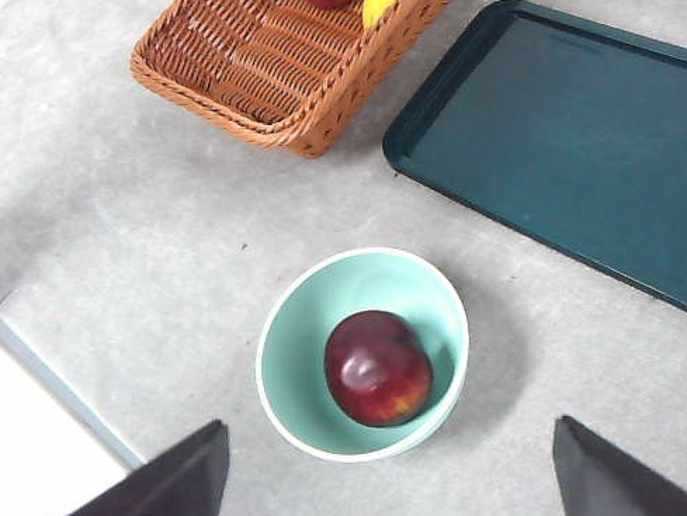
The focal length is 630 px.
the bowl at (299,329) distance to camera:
39.4cm
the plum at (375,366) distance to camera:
33.1cm
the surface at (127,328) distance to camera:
47.2cm
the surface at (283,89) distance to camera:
52.1cm
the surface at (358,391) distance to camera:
33.2cm
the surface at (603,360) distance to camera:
34.1cm
